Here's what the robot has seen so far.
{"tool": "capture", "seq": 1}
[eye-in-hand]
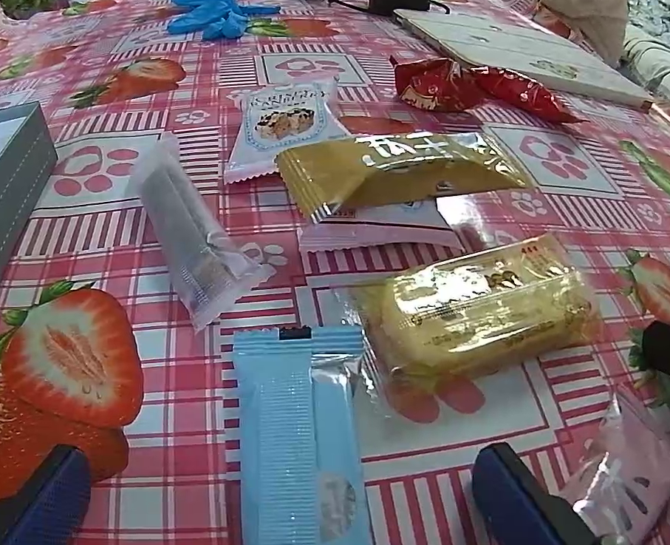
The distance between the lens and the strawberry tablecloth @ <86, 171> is 0.194 meters.
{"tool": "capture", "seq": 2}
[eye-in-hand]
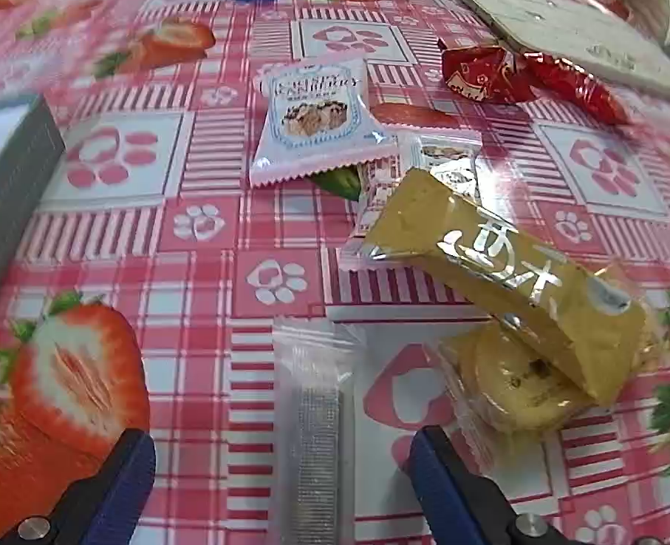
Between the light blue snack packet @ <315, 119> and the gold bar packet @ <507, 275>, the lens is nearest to the gold bar packet.
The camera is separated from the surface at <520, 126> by 0.226 meters.
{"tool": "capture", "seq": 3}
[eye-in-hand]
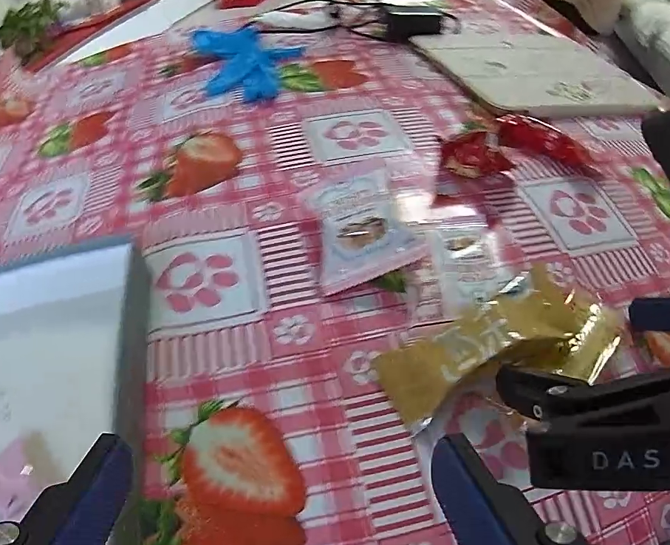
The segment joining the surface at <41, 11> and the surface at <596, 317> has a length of 2.216 meters.
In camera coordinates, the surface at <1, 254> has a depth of 0.274 meters.
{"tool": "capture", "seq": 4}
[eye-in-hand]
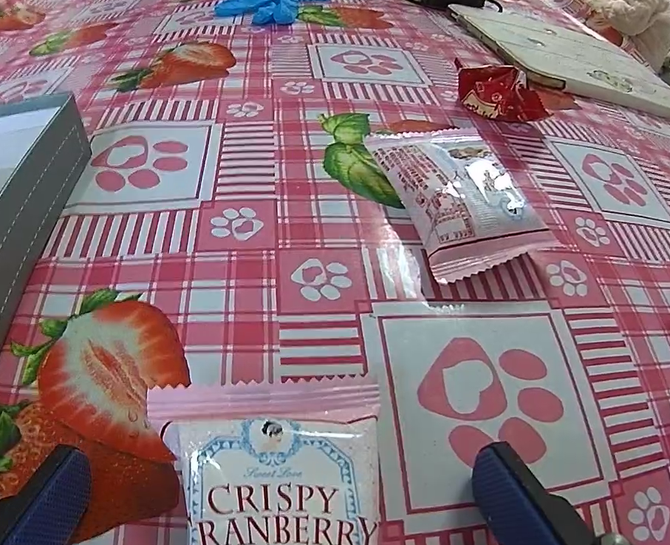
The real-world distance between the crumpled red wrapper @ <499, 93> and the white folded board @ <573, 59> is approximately 0.199 meters.
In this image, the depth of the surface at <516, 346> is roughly 0.140 meters.
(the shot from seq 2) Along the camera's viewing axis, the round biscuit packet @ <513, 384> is 0.120 meters out.
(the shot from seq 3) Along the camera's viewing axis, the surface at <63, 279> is 0.229 meters out.
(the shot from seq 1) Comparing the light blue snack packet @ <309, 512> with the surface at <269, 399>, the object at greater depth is the surface at <269, 399>.
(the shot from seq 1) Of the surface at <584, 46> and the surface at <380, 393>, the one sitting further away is the surface at <584, 46>.
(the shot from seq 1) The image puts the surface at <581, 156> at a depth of 0.252 meters.
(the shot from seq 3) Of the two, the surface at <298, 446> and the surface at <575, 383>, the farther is the surface at <298, 446>.
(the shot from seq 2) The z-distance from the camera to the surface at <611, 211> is 0.192 meters.
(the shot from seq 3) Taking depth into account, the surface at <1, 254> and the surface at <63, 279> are 0.104 meters apart.
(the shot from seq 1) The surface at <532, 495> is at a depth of 0.079 meters.
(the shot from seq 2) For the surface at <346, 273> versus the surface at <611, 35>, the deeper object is the surface at <611, 35>.
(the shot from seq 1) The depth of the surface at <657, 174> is 0.261 meters.
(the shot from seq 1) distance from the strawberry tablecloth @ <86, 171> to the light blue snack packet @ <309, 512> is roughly 0.187 meters
